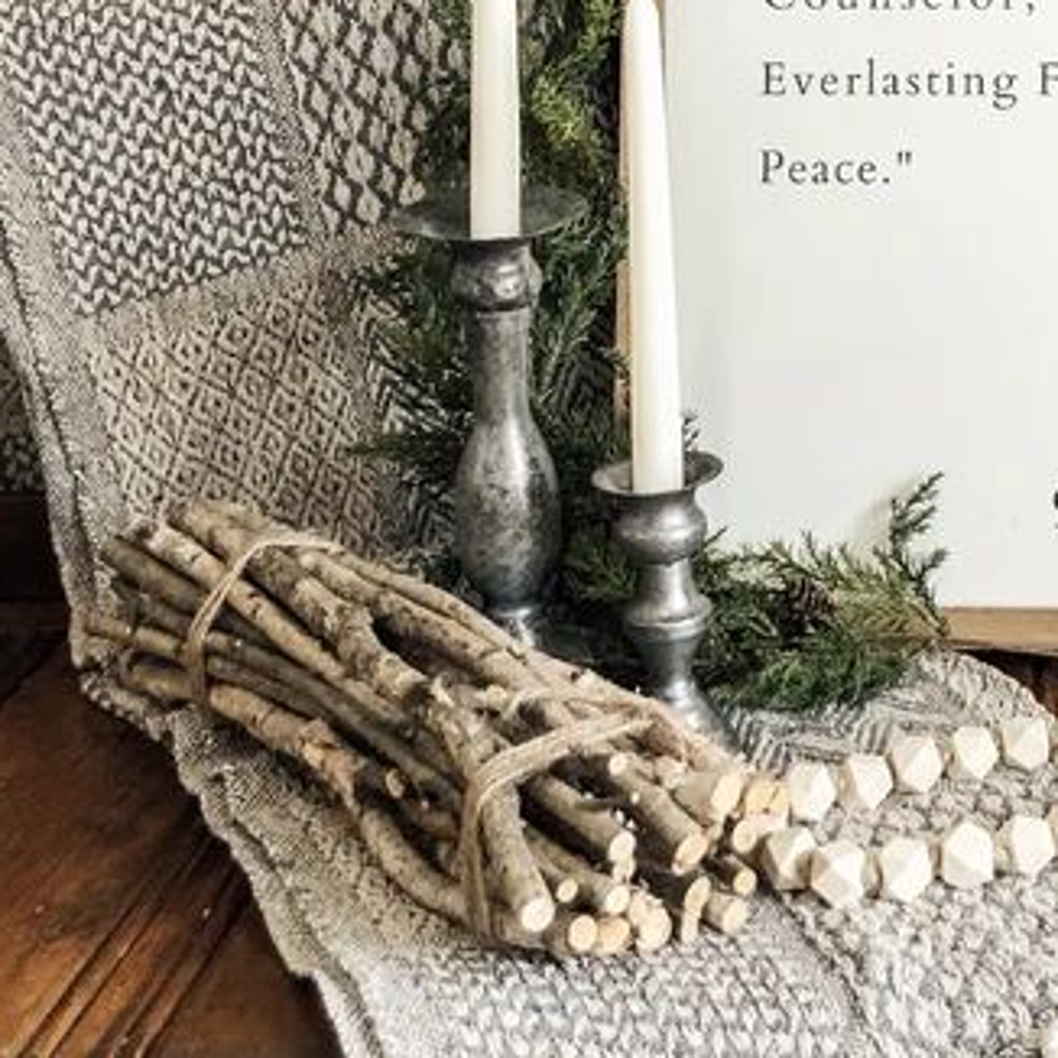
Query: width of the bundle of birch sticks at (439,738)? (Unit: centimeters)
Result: 9.8
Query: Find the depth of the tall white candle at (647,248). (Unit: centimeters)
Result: 140.9
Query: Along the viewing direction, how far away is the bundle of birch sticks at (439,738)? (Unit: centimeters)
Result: 135.7
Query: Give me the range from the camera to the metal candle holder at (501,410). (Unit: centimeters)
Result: 147.9
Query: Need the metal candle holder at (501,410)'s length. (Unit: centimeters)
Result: 18.1
